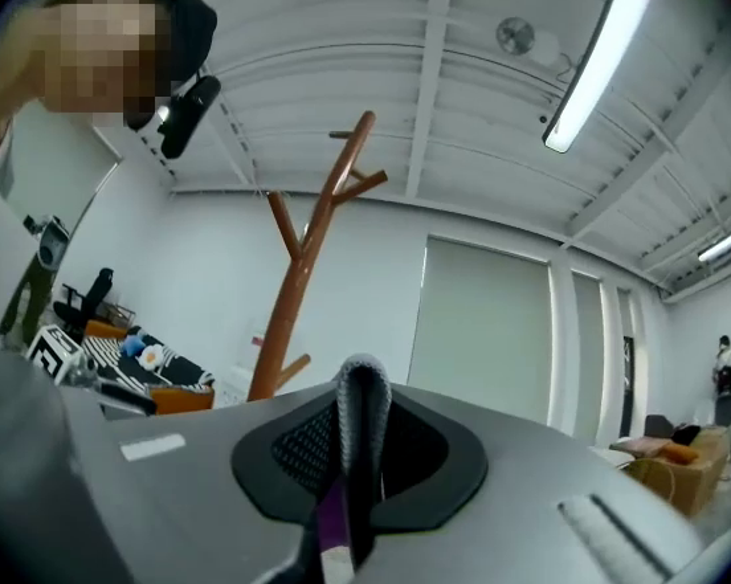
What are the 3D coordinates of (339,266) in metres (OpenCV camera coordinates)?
(-0.232, -0.226, 1.777)

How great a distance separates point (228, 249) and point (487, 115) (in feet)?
8.703

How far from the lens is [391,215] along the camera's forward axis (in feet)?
6.338

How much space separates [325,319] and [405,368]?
0.753 meters

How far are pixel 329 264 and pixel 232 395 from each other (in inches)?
51.43

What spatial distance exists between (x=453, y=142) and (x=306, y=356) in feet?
5.886

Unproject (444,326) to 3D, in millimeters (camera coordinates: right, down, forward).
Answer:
(650, 287, 1578)

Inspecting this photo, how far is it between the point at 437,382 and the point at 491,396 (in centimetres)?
50.2

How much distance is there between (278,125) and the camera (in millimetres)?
1411

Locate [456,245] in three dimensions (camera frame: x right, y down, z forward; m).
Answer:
(0.888, -0.452, 1.829)

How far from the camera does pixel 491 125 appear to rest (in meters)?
1.039

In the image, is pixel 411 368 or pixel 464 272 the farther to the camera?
pixel 464 272

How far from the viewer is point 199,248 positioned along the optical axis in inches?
77.18

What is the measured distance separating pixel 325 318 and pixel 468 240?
1.537 m

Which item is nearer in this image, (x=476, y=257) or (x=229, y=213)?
(x=476, y=257)

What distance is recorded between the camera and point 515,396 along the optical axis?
1.362 m

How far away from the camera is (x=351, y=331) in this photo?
1584 millimetres

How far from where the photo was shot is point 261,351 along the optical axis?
22.7 centimetres

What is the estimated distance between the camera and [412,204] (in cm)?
196.8

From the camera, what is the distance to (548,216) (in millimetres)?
1576

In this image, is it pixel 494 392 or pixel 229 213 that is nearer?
pixel 494 392
